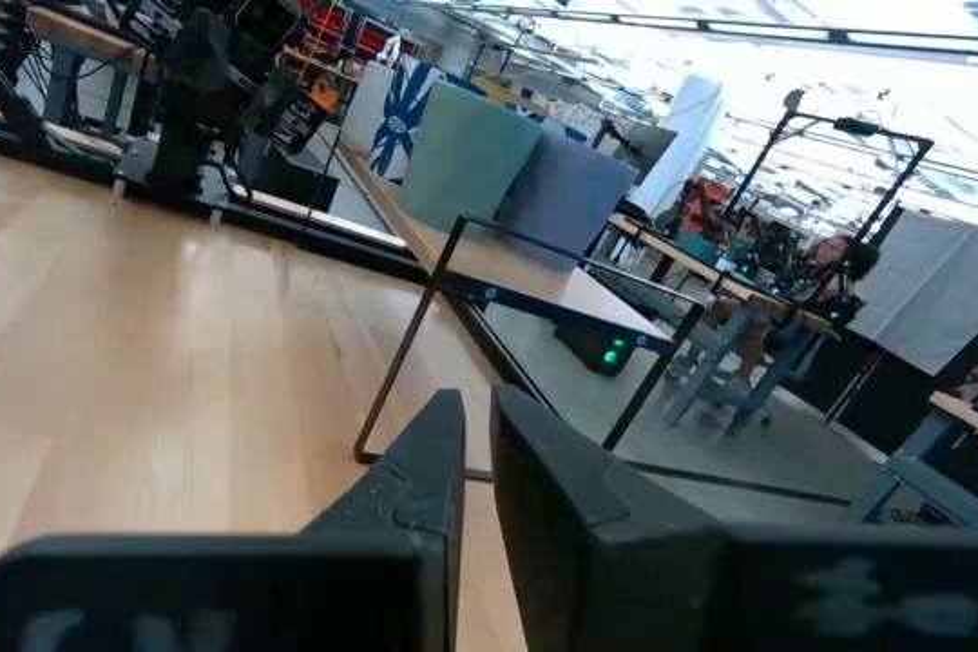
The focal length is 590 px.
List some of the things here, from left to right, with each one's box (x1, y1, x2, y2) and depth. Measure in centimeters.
- wooden workbench: [25, 5, 158, 80]; 159.3 cm
- wooden workbench: [348, 152, 668, 340]; 42.7 cm
- blue and white pillow: [369, 54, 485, 185]; 50.1 cm
- green fabric bin: [398, 83, 542, 230]; 41.8 cm
- wooden workbench: [609, 214, 833, 333]; 306.9 cm

